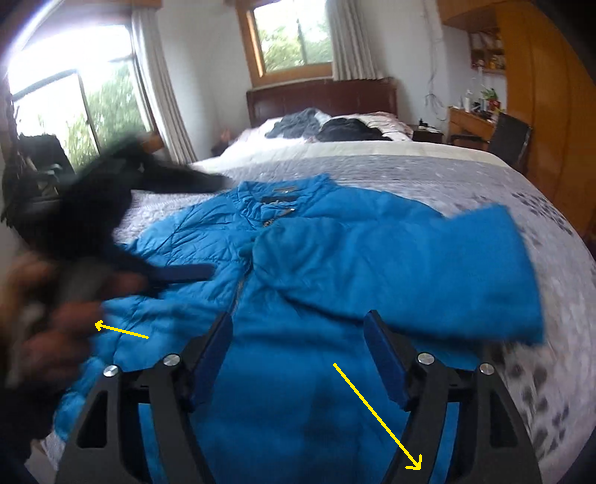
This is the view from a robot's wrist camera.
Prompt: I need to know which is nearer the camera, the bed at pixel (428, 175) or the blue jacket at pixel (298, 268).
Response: The blue jacket

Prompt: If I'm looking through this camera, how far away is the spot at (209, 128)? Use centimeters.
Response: 244 cm

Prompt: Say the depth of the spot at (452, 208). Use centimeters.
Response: 30 cm

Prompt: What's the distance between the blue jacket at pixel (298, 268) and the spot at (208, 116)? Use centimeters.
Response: 303 cm

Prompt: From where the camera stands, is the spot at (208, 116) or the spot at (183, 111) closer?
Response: The spot at (183, 111)

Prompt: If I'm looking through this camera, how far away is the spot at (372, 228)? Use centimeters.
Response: 23 cm

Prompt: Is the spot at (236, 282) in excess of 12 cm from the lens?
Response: Yes

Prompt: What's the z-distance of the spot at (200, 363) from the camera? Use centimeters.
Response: 7 cm

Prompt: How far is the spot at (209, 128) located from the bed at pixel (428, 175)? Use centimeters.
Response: 287 cm

